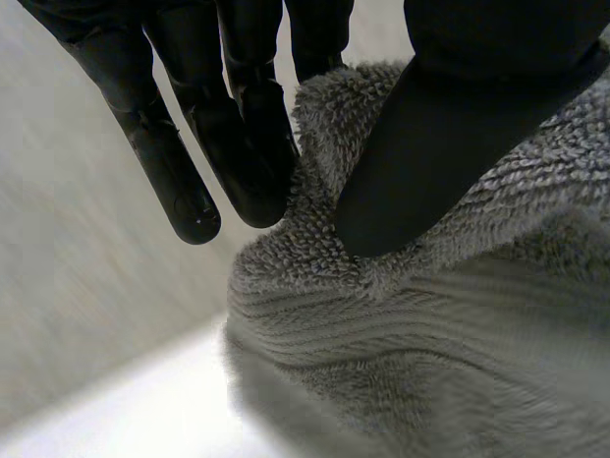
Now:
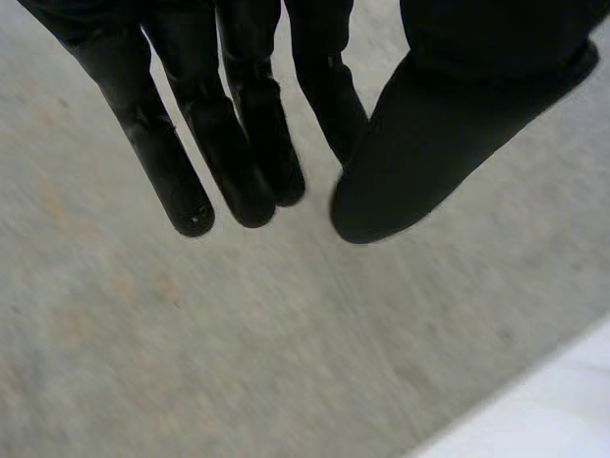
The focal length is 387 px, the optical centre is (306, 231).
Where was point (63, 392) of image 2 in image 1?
out of view
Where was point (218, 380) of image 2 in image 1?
out of view
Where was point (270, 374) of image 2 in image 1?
[47, 235]
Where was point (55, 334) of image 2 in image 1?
out of view
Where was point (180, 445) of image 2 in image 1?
out of view
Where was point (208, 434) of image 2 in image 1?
out of view
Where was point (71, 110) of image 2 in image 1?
out of view
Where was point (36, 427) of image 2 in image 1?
out of view
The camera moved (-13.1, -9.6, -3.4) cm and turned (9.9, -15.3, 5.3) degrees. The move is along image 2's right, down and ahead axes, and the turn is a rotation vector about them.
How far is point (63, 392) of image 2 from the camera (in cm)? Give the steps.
Match in image 1: out of view, so can't triangulate
Depth ≈ 52.8 cm
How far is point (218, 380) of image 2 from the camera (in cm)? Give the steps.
Match in image 1: out of view, so can't triangulate
Depth ≈ 56.4 cm
